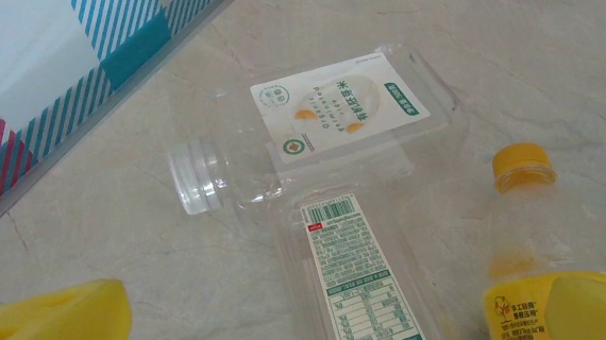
Q: How far must I translate sideways so my jaws align with the yellow cap near (521, 155)? Round it. Reply in plain English.
A: About 10 cm right, I think.
Q: For the next grasp on the white label near (379, 336), shift left or shift right? Reply in plain English.
A: That's right.
Q: What's the approach-axis offset to the yellow cap near (521, 155) from the fingertips? Round it. Reply in plain English.
A: Around 13 cm to go.
Q: How much more must the gripper move forward for its fingers to be level with the white label near (379, 336)? Round it. Reply in plain English.
A: 4 cm.
